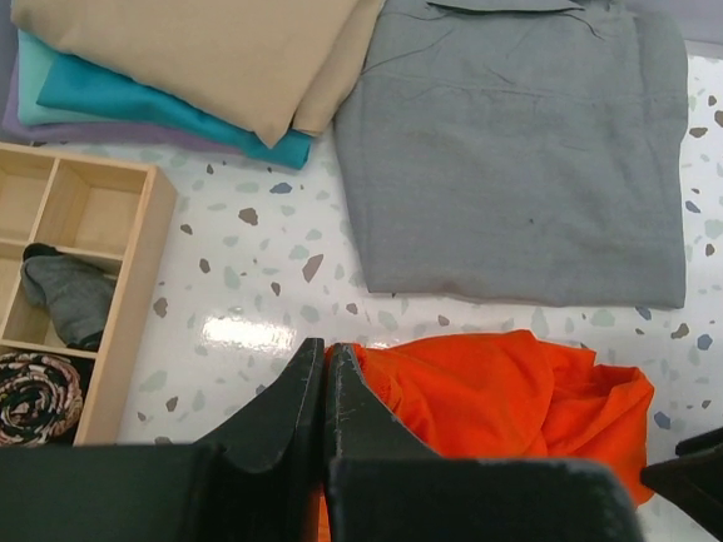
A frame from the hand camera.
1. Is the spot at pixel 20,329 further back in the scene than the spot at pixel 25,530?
Yes.
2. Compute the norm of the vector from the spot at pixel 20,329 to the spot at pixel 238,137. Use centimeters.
22.4
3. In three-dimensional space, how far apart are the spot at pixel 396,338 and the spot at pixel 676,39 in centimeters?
39.5
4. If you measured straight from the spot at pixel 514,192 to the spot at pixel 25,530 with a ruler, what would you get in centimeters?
44.8
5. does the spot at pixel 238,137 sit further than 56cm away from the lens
No.
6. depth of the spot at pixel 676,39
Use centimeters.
46.9
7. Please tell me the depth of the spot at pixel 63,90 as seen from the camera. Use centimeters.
39.4
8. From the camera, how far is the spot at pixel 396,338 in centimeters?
41.4
